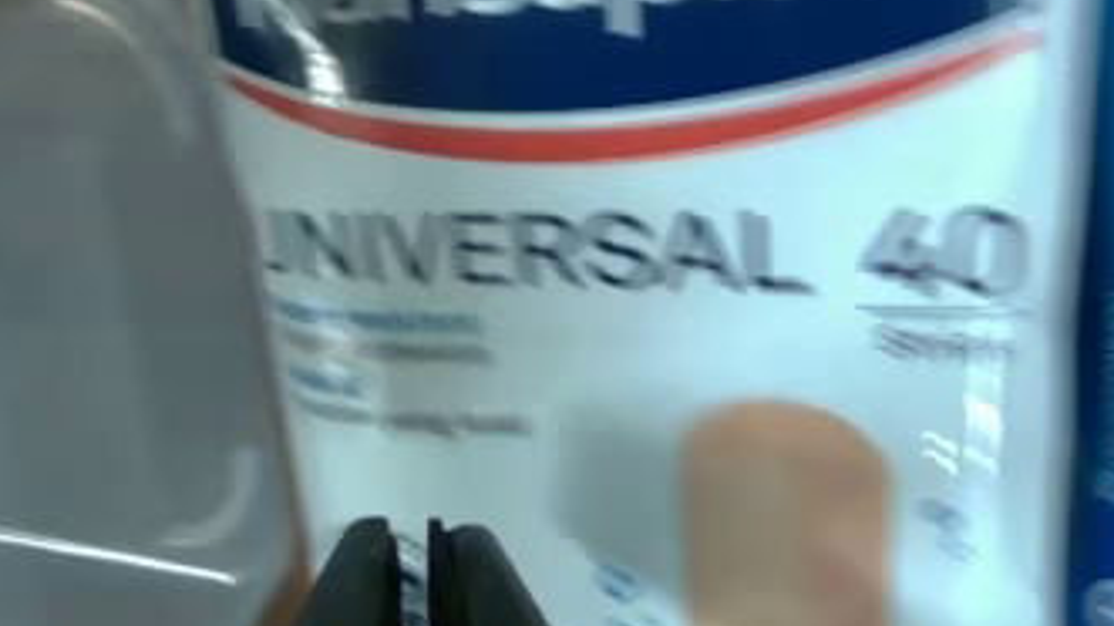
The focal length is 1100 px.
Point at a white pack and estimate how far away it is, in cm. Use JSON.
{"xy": [657, 38], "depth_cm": 8.9}
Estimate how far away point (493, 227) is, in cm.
9.9
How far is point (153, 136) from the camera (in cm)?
16.4
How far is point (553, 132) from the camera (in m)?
0.094
